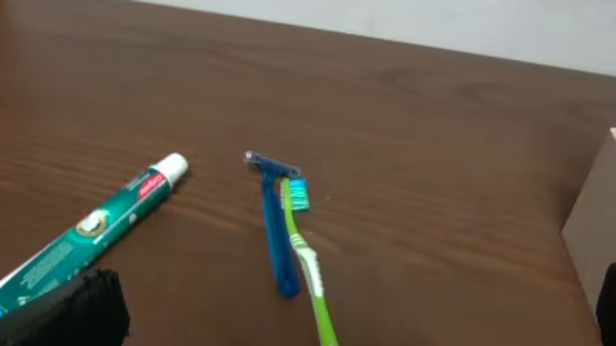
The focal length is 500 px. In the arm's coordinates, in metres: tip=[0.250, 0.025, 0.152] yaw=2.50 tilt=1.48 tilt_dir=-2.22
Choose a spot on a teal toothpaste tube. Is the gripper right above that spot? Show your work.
Teal toothpaste tube: at (71, 252)
Going straight down, the gripper lands: below the image
Offset right in the image: about -0.140 m
Offset up in the image: about 0.135 m
Image right, in the arm's axes = (cos(yaw), sin(yaw)) = (cos(2.50), sin(2.50)) = (-0.801, 0.598)
Image up, in the arm's axes = (-sin(yaw), cos(yaw)) = (-0.598, -0.801)
Move = offset right * image right + offset up * image up = -0.140 * (-0.801, 0.598) + 0.135 * (-0.598, -0.801) = (0.031, -0.192) m
Goal = tip + move = (0.250, 0.025) + (0.031, -0.192) = (0.281, -0.167) m
Length of the move = sqrt(0.031^2 + (-0.192)^2) = 0.194 m
Lined up (within 0.02 m)? 0.194 >= 0.02, so no
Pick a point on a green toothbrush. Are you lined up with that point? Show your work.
Green toothbrush: at (293, 185)
Going straight down, the gripper lands: below the image
Offset right in the image: about -0.021 m
Offset up in the image: about 0.215 m
Image right, in the arm's axes = (cos(yaw), sin(yaw)) = (cos(2.50), sin(2.50)) = (-0.801, 0.598)
Image up, in the arm's axes = (-sin(yaw), cos(yaw)) = (-0.598, -0.801)
Move = offset right * image right + offset up * image up = -0.021 * (-0.801, 0.598) + 0.215 * (-0.598, -0.801) = (-0.112, -0.185) m
Goal = tip + move = (0.250, 0.025) + (-0.112, -0.185) = (0.138, -0.160) m
Length of the move = sqrt((-0.112)^2 + (-0.185)^2) = 0.216 m
Lined up (within 0.02 m)? 0.216 >= 0.02, so no
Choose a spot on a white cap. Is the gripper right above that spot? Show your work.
White cap: at (173, 165)
Going straight down, the gripper lands: below the image
Offset right in the image: about -0.105 m
Offset up in the image: about 0.212 m
Image right, in the arm's axes = (cos(yaw), sin(yaw)) = (cos(2.50), sin(2.50)) = (-0.801, 0.598)
Image up, in the arm's axes = (-sin(yaw), cos(yaw)) = (-0.598, -0.801)
Move = offset right * image right + offset up * image up = -0.105 * (-0.801, 0.598) + 0.212 * (-0.598, -0.801) = (-0.043, -0.233) m
Goal = tip + move = (0.250, 0.025) + (-0.043, -0.233) = (0.207, -0.208) m
Length of the move = sqrt((-0.043)^2 + (-0.233)^2) = 0.237 m
Lined up (within 0.02 m)? 0.237 >= 0.02, so no
